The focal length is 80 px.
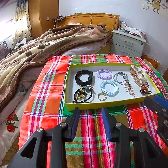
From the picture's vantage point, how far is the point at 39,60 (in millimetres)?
412

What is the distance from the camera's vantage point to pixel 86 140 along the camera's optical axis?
0.132 meters

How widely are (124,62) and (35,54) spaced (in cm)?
58.1

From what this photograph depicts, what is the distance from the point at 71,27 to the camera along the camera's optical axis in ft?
3.578

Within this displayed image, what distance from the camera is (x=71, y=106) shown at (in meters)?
0.166

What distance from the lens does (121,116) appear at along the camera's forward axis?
16.2 centimetres

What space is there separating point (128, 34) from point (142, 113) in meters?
0.854

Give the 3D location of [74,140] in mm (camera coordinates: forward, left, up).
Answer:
(131, 23, -115)

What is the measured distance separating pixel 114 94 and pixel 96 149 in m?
0.146

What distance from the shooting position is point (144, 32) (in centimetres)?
69.2

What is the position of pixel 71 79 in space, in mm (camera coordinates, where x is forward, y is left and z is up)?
(255, 39, 16)

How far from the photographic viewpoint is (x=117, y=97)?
0.654 feet

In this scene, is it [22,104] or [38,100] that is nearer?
[38,100]

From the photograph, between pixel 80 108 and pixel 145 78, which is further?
pixel 145 78

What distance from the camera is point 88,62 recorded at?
326mm

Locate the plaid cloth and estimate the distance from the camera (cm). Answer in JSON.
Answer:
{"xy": [50, 82], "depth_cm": 25.0}

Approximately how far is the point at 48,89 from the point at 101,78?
0.172m

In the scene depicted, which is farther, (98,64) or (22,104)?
(22,104)
